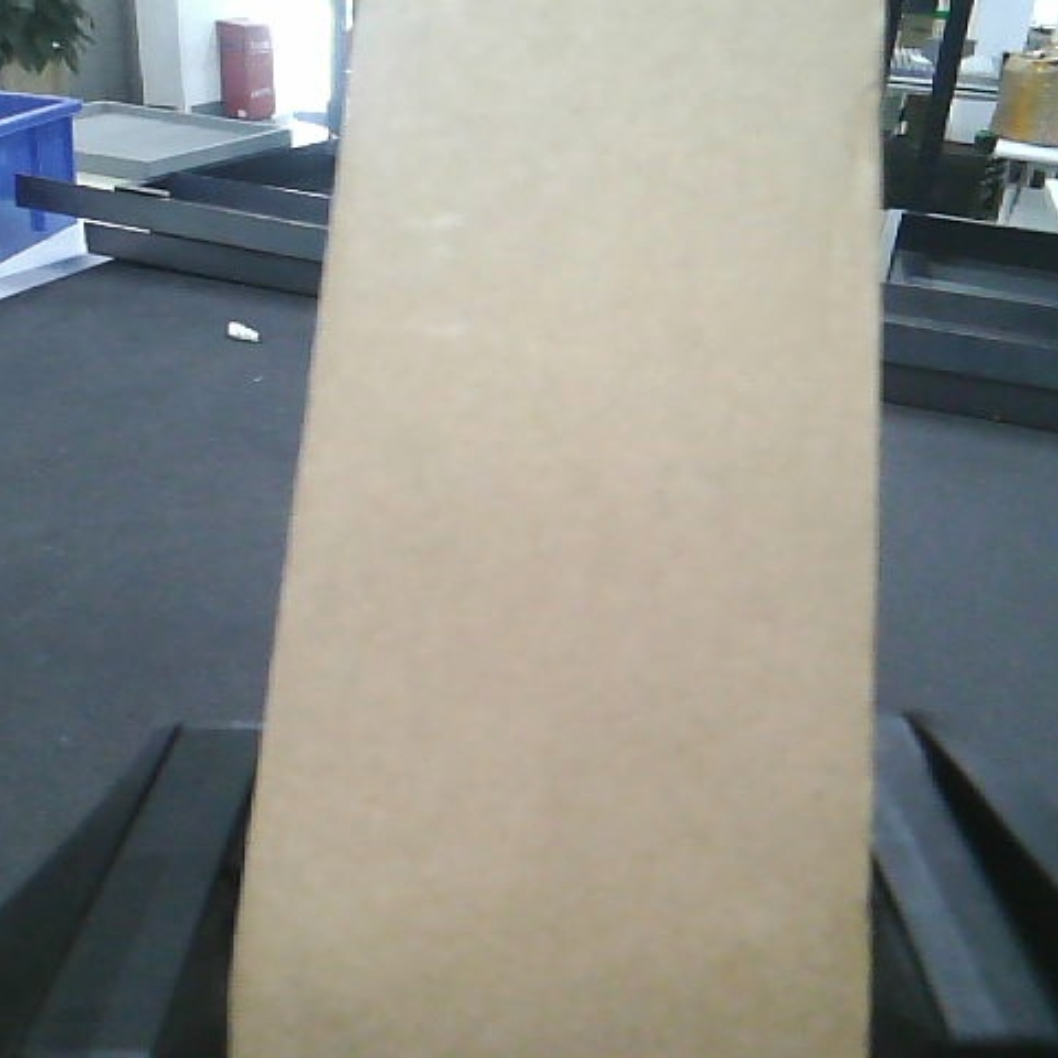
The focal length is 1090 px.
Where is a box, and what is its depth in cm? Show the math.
Location: (583, 554)
Endpoints: (291, 524), (875, 534)
Apparent size = sqrt((875 - 291)^2 + (534 - 524)^2) = 584 px
Real size: about 4.6 cm
Depth = focal length * real size / apparent size = 1090 * 4.6 / 584 = 8.6 cm
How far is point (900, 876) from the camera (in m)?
0.085
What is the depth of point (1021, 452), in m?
0.986
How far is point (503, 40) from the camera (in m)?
0.092
